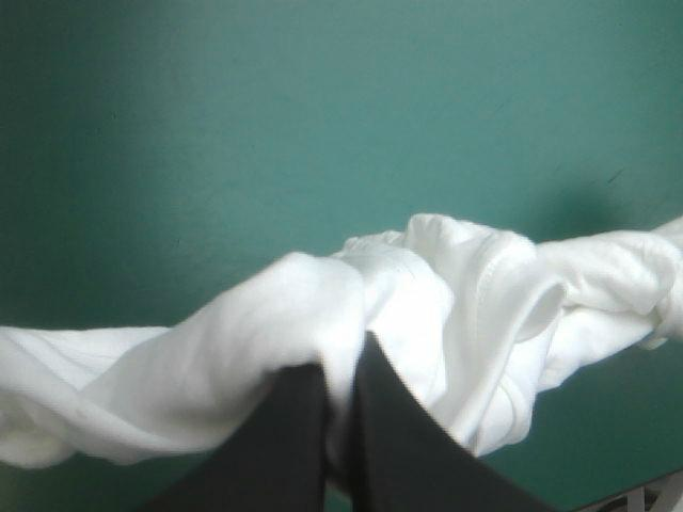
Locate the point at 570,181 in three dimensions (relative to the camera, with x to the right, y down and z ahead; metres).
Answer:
(0.185, -0.038, 0.421)

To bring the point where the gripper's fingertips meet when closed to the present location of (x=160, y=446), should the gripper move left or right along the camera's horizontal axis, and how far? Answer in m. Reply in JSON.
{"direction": "left", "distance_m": 0.042}

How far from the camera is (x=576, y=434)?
384 millimetres

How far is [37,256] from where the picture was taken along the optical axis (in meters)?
0.31

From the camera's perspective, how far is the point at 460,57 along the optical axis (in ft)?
1.37

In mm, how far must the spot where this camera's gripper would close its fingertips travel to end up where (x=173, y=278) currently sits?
232

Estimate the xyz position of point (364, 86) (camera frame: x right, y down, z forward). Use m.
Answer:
(0.020, -0.105, 0.389)

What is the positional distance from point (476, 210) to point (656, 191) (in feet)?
0.56

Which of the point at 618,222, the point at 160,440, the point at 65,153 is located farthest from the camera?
the point at 618,222

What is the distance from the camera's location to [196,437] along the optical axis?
119 millimetres

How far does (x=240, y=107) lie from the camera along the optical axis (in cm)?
36.1

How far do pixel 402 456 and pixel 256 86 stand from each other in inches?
12.99

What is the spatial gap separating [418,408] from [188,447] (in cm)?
6.2

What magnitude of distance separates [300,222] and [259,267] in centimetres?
4.1

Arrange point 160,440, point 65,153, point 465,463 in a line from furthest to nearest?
point 65,153 > point 160,440 > point 465,463

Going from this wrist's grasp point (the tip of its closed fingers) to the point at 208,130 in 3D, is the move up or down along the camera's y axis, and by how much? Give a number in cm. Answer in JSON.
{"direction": "up", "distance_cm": 9.8}

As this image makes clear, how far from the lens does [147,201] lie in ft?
1.09

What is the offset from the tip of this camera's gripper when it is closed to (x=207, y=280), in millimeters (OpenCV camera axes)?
(-83, 0, 213)

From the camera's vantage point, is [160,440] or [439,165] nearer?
[160,440]

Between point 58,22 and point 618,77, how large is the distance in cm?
43.4

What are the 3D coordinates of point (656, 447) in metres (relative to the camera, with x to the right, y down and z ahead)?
(0.240, 0.164, 0.400)

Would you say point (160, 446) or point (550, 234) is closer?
point (160, 446)

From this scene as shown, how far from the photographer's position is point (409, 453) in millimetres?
71

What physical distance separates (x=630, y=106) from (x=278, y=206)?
31.7 centimetres

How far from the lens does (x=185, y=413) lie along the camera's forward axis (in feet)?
0.38

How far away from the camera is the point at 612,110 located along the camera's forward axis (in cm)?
44.6
